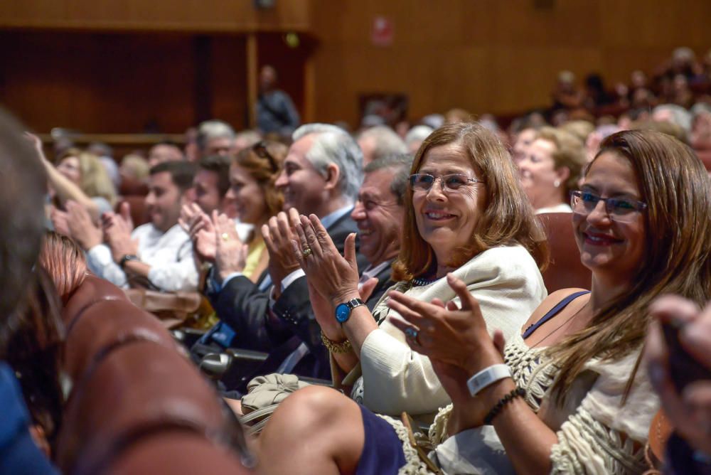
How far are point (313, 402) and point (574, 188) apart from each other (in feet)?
8.07

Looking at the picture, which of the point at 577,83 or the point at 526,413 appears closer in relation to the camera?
the point at 526,413

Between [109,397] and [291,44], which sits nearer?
[109,397]

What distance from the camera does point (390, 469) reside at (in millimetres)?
1537

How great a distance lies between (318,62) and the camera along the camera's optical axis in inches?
434

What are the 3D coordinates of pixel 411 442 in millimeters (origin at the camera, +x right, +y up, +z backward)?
(108, -397, -1625)

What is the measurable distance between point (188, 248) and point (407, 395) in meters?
2.12

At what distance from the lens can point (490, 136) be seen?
2.10m

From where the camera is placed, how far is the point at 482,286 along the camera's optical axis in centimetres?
187

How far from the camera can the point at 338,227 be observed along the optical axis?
282cm

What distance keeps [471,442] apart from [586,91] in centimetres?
953

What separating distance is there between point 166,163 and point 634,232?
3.23 metres

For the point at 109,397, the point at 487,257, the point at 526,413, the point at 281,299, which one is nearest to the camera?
the point at 109,397

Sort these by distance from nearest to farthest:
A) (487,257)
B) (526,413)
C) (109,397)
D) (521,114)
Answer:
1. (109,397)
2. (526,413)
3. (487,257)
4. (521,114)

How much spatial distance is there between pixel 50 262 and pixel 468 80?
10.3 meters

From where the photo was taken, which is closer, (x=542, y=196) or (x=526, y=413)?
(x=526, y=413)

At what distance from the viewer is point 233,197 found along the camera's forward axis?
349 centimetres

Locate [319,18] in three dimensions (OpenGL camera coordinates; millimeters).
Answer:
(-468, 2849, -10930)

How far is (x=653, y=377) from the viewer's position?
880mm

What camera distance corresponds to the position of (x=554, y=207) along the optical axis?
11.5 feet

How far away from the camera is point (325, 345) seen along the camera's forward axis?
2.08 metres

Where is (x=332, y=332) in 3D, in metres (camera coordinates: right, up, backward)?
(-0.06, -0.23, -2.00)

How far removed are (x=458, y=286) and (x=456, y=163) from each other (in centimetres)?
72
